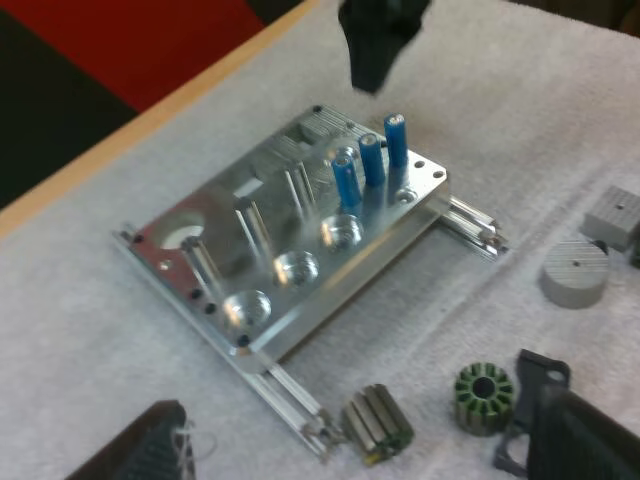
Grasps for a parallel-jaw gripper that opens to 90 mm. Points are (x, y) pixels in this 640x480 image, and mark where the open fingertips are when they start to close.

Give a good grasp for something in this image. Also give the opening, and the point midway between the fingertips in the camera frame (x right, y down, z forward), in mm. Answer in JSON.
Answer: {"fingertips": [[233, 236], [274, 219]], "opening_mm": 37, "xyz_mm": [-67, -19, 518]}

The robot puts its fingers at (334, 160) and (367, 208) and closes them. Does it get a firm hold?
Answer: Yes

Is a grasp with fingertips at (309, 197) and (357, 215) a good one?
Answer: No

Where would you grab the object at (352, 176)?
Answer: [[325, 171], [370, 200]]

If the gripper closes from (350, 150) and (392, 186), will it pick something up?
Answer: Yes

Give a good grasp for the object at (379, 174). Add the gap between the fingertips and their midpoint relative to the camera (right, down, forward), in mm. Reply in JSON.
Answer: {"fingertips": [[356, 151], [387, 183]], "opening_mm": 53, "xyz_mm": [34, -74, 534]}

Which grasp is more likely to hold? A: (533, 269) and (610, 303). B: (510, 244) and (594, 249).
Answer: A

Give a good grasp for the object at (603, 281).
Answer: [[529, 272], [619, 288]]

